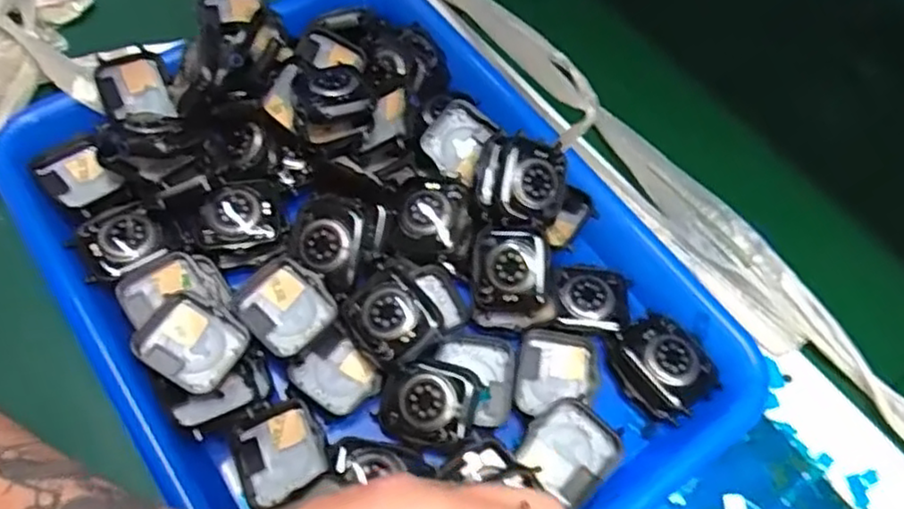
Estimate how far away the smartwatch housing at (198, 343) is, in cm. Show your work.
Edges: (154, 313), (230, 371)
True size ≈ 4.2 cm
Apparent size = sqrt((230 - 154)^2 + (371 - 313)^2) = 96 px
Focal length ≈ 700 px
Distance = focal length * true size / apparent size = 700 * 4.2 / 96 = 30.6 cm
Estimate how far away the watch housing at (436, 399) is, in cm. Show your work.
Edges: (380, 403), (478, 403)
True size ≈ 4.4 cm
Apparent size = 478 - 380 = 98 px
Distance = focal length * true size / apparent size = 700 * 4.4 / 98 = 31.4 cm
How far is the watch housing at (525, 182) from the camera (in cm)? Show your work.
Edges: (518, 134), (518, 227)
True size ≈ 4.7 cm
Apparent size = 227 - 134 = 93 px
Distance = focal length * true size / apparent size = 700 * 4.7 / 93 = 35.4 cm
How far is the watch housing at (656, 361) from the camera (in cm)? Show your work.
Edges: (630, 323), (689, 415)
True size ≈ 5.2 cm
Apparent size = sqrt((689 - 630)^2 + (415 - 323)^2) = 109 px
Distance = focal length * true size / apparent size = 700 * 5.2 / 109 = 33.4 cm
